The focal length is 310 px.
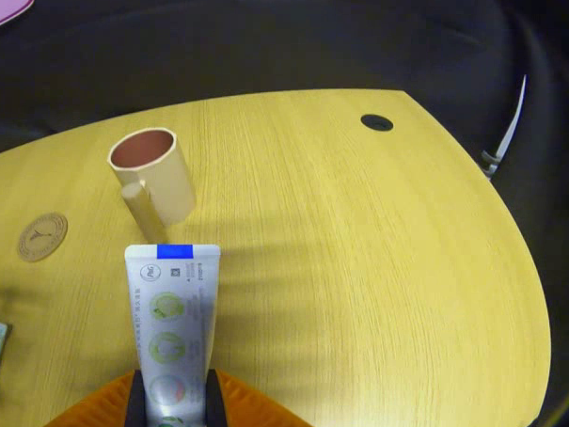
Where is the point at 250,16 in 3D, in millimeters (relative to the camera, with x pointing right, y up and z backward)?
(-14, 346, -379)

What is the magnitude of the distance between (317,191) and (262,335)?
205mm

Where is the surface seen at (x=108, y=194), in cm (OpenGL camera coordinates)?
(-24.6, 3.6, -37.5)

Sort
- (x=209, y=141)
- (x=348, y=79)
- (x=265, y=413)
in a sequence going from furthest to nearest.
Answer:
(x=348, y=79) > (x=209, y=141) > (x=265, y=413)

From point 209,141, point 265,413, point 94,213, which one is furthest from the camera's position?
point 209,141

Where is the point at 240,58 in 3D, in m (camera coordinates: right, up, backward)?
(-0.049, 0.298, -0.453)

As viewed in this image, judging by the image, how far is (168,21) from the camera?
350mm

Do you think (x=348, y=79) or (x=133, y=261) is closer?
(x=133, y=261)

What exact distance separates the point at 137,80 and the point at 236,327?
1.559ft

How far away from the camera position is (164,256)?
0.111 m

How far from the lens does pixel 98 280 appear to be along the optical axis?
278mm

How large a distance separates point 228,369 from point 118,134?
497 mm

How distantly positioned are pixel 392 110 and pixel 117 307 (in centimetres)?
57.9

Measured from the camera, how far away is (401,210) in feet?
1.180

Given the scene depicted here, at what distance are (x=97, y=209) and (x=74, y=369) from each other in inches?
9.77

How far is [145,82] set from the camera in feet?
1.475

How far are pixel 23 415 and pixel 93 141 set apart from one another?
0.537m

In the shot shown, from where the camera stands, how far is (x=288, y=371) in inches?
8.96

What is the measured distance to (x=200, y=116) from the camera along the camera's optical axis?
513 mm

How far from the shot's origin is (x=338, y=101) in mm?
543

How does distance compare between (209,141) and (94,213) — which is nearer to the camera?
(94,213)

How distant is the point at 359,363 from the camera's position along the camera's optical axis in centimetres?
23.5

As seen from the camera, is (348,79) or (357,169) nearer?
(357,169)
